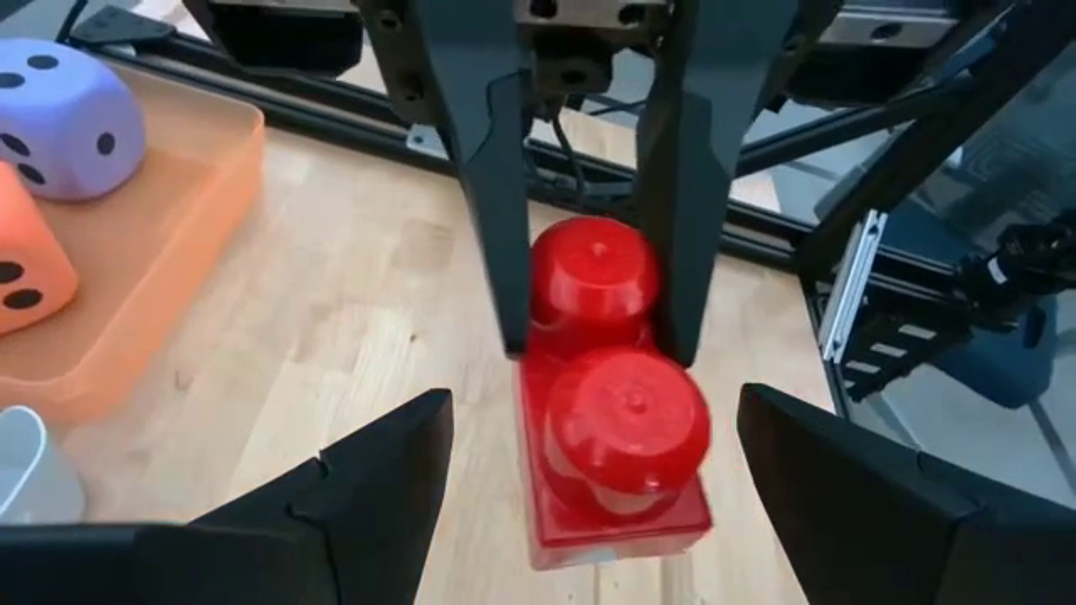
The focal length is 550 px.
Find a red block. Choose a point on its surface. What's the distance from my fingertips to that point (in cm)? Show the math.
Where the fingertips would meet: pixel (593, 403), depth ≈ 11.0 cm
Red block: pixel (614, 414), depth ≈ 8.6 cm
Forward = object depth - fingertip depth = 8.6 - 11.0 = -2.4 cm
Right of the fingertips ≈ 0.1 cm
Down from the fingertips ≈ -0.2 cm
Straight-line distance = sqrt(forward^2 + right^2 + down^2) = sqrt((-2.4)^2 + 0.1^2 + (-0.2)^2) = 2.4 cm
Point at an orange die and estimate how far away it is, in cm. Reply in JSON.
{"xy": [39, 279], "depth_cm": 32.1}
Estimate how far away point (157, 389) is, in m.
0.343
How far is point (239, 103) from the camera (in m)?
0.420
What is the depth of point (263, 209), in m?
0.450
